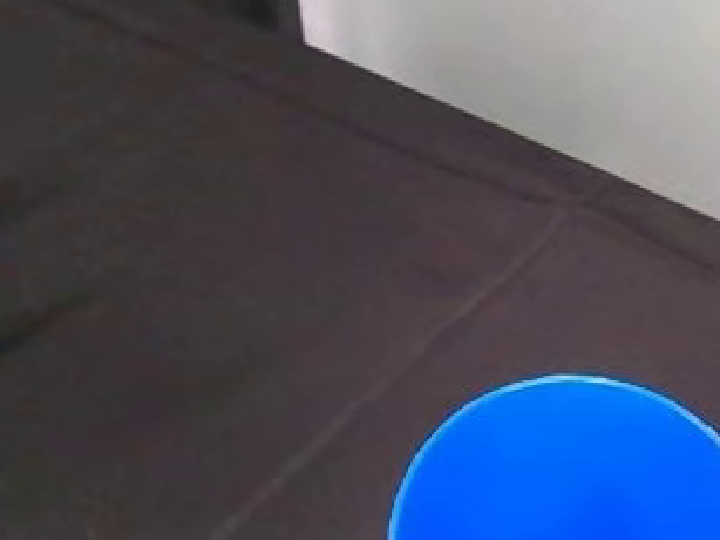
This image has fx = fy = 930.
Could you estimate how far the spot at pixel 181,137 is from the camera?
I'd estimate 22.0 inches.
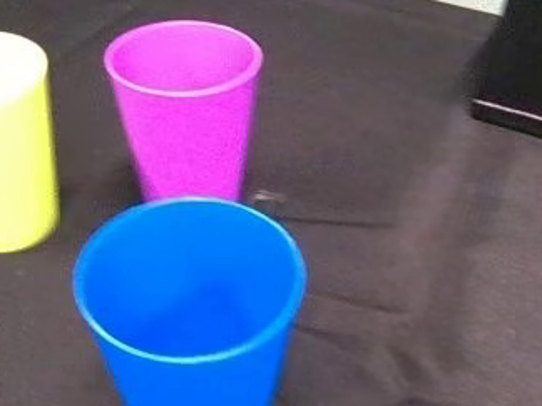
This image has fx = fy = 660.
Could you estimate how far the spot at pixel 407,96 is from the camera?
I'd estimate 16.5 inches.
